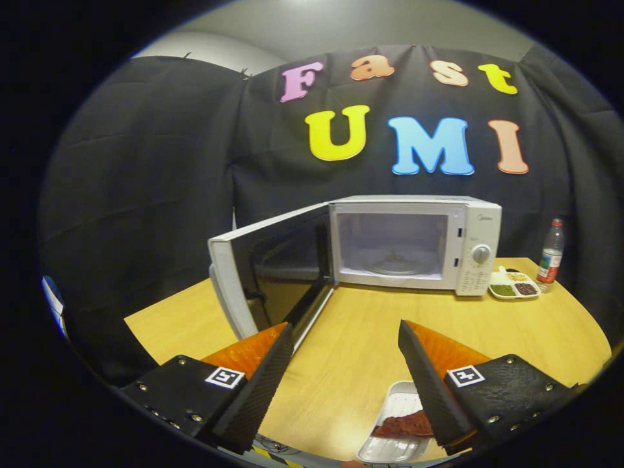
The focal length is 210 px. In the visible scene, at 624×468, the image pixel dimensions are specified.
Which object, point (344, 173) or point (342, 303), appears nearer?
point (342, 303)

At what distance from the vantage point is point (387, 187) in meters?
0.817

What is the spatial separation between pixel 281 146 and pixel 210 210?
48.6 cm

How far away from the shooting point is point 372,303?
0.441m

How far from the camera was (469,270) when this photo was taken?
343mm

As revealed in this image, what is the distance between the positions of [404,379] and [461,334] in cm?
15.0

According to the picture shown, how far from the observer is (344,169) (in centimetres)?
88.3

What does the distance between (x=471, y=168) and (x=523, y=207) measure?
0.293 meters

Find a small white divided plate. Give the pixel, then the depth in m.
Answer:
(513, 285), 0.334 m

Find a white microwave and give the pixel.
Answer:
[413, 242]

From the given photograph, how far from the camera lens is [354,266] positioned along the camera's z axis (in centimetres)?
53.1

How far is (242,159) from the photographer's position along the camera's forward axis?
1.014 meters

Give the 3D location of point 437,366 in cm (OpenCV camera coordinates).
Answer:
(5.8, 7.5, 7.0)

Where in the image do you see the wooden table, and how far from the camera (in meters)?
(355, 351), 0.300 meters

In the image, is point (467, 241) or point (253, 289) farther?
point (467, 241)

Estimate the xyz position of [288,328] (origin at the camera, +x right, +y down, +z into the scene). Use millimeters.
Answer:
(-19, 75, 136)

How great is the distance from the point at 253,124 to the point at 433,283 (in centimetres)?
114.4

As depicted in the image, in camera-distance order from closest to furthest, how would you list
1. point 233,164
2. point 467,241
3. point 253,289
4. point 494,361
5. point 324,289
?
point 494,361, point 253,289, point 467,241, point 324,289, point 233,164

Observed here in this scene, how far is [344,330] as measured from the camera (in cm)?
36.2

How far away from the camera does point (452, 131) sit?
627 mm

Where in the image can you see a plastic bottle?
[551, 259]

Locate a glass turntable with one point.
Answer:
[400,263]
